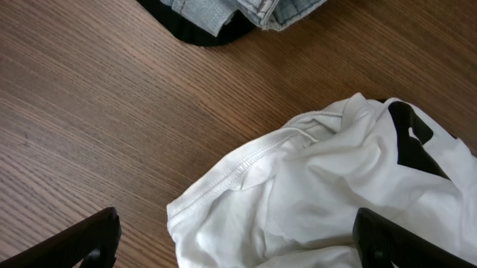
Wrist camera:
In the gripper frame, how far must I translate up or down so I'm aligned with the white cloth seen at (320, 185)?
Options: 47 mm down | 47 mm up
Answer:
47 mm down
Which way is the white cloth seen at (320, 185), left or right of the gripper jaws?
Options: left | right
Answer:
right
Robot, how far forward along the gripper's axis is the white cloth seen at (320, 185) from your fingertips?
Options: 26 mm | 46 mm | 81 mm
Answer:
81 mm
